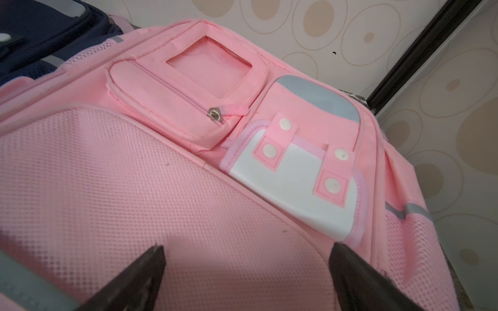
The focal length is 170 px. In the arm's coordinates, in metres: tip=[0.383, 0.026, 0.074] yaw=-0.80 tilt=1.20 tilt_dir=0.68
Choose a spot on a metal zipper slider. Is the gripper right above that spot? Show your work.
Metal zipper slider: pixel (214, 113)
Spot straight below the gripper: (243, 260)
Error right in the picture: about -0.033 m
Error up in the picture: about 0.105 m
Picture right, in the arm's axes = (cos(yaw), sin(yaw)) = (cos(-0.80), sin(-0.80)) = (0.697, -0.717)
Picture up, in the arm's axes = (-sin(yaw), cos(yaw)) = (0.717, 0.697)
Move = error right * picture right + error up * picture up = -0.033 * (0.697, -0.717) + 0.105 * (0.717, 0.697) = (0.052, 0.097) m
Goal = tip + move = (0.383, 0.026) + (0.052, 0.097) = (0.435, 0.123) m
Length of the move = sqrt(0.052^2 + 0.097^2) = 0.110 m
Lined up (within 0.02 m)? 0.110 >= 0.02, so no
